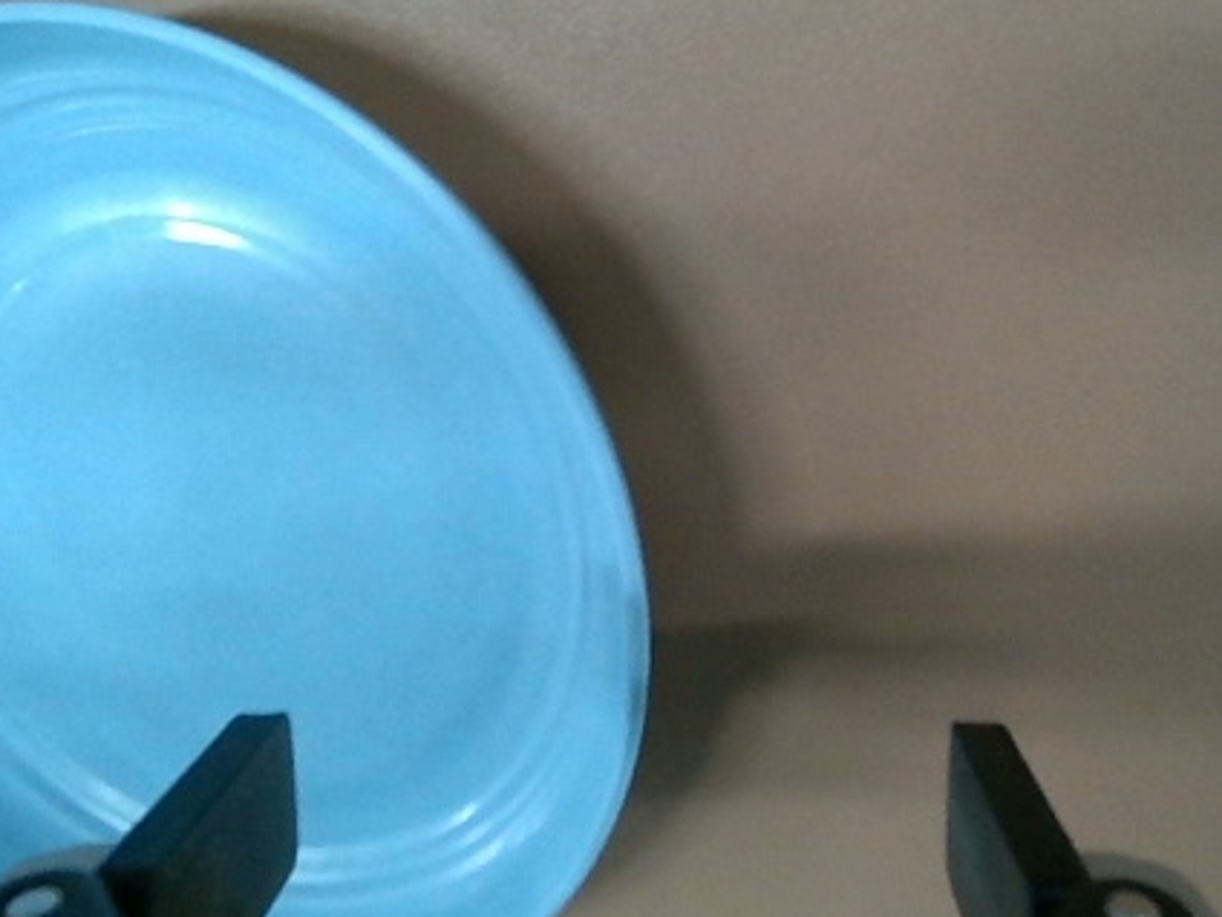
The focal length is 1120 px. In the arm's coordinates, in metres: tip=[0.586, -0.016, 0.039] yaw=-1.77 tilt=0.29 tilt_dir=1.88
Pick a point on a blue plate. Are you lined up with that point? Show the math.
Blue plate: pixel (180, 508)
Where the gripper would land: (698, 616)
Offset right in the image ≈ -0.104 m
Offset up in the image ≈ 0.014 m
Image right, in the arm's axes = (cos(yaw), sin(yaw)) = (cos(-1.77), sin(-1.77)) = (-0.198, -0.980)
Image up, in the arm's axes = (-sin(yaw), cos(yaw)) = (0.980, -0.198)
Move = offset right × image right + offset up × image up = -0.104 × (-0.198, -0.980) + 0.014 × (0.980, -0.198) = (0.034, 0.099) m
Goal = tip + move = (0.586, -0.016) + (0.034, 0.099) = (0.620, 0.083) m
Length of the move = √(0.034² + 0.099²) = 0.105 m
Lined up (within 0.02 m)? 0.105 ≥ 0.02, so no
